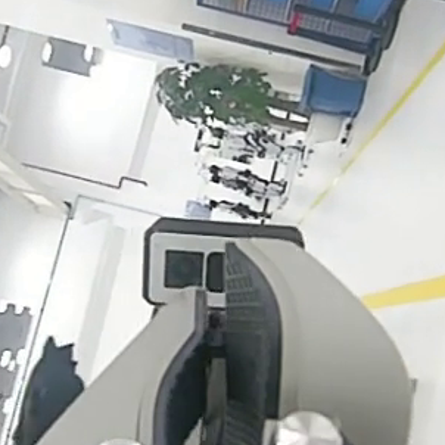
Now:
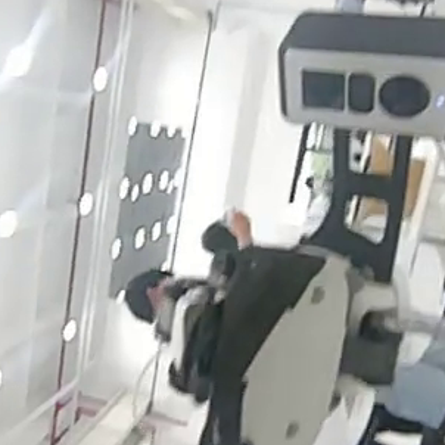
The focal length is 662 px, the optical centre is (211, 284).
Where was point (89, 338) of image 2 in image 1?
out of view
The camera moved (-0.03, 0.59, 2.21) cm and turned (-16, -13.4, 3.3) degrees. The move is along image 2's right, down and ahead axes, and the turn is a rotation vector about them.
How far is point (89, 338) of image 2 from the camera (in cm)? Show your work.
In image 1: out of view, so can't triangulate
Estimated depth ≈ 789.8 cm
